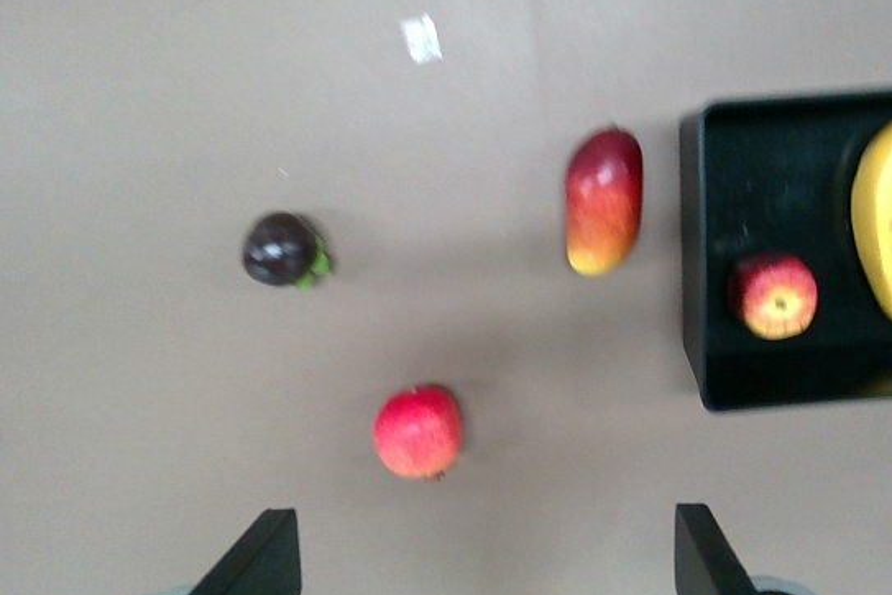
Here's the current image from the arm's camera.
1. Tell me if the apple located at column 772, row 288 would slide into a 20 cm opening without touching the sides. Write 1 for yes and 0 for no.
1
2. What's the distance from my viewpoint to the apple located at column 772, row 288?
51.2 cm
